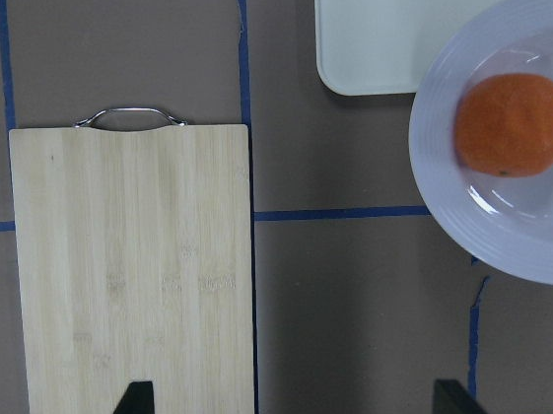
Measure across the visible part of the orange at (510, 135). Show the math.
Physical span ≈ 8.3 cm
Endpoints: (510, 74), (510, 175)
Span in the image = 175 − 74 = 101 px
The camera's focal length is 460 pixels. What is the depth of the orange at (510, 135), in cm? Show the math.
Distance from the camera = focal length × physical span ÷ span in the image = 460 × 8.3 ÷ 101 = 37.8 cm
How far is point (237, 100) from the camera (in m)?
0.47
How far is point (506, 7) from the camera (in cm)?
38.3
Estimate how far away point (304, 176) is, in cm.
47.4
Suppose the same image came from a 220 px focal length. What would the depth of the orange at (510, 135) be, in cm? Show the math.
Distance from the camera = focal length × physical span ÷ span in the image = 220 × 8.3 ÷ 101 = 18.1 cm
